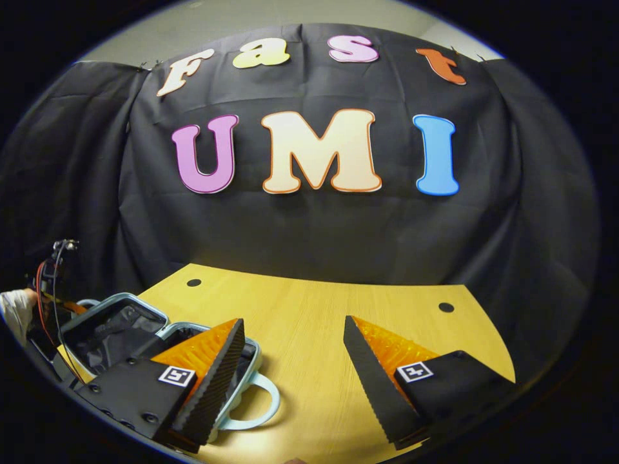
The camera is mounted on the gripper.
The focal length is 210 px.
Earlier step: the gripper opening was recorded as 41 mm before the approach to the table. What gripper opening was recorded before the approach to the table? The recorded gripper opening was 41 mm.
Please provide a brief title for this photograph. Gripper Above a Wooden Table
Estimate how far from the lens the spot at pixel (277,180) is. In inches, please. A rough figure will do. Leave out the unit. 25
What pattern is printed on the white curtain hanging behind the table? The curtain is plain black.
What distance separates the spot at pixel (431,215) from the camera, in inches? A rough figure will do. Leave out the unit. 24
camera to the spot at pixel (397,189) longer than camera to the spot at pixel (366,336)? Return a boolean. True
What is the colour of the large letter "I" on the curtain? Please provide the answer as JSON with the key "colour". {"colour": "blue"}
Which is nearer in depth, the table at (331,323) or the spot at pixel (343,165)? table at (331,323)
